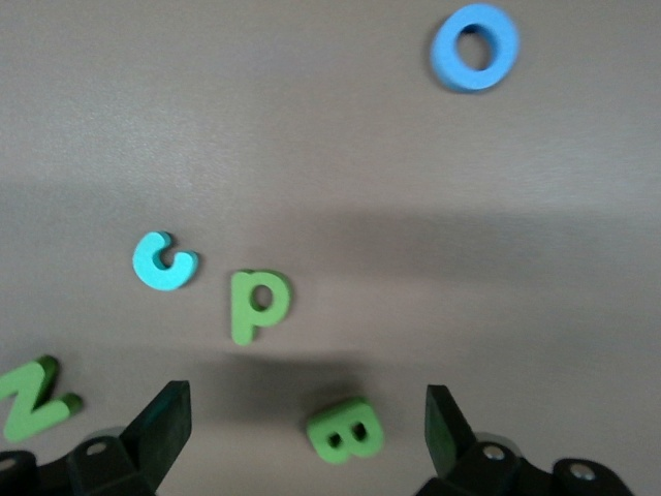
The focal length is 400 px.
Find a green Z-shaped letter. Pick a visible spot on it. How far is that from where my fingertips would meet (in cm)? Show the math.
Where the fingertips would meet: pixel (308, 403), depth ≈ 16.4 cm
Green Z-shaped letter: pixel (28, 381), depth ≈ 17.4 cm
Forward = object depth − fingertip depth = 17.4 − 16.4 = 1.0 cm
Right of the fingertips ≈ -12.4 cm
Down from the fingertips ≈ -0.5 cm
Total distance = √(forward² + right² + down²) = √(1.0² + (-12.4)² + (-0.5)²) = 12.5 cm
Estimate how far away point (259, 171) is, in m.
0.172
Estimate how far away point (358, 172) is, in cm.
17.3
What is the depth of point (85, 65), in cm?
16.4
